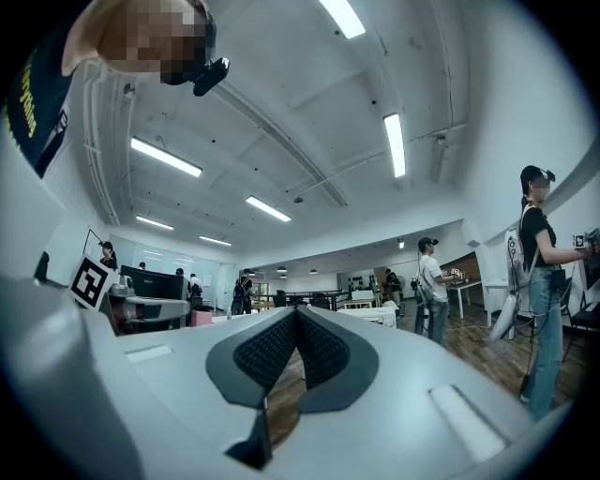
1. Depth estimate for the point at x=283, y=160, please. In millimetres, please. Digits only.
2647
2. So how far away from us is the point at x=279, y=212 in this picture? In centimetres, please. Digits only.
309.6
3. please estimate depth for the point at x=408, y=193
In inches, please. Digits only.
114.1
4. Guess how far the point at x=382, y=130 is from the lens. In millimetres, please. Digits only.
1857
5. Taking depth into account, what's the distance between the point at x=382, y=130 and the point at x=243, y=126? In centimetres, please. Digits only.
233.0
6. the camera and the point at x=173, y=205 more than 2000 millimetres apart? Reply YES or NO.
YES.
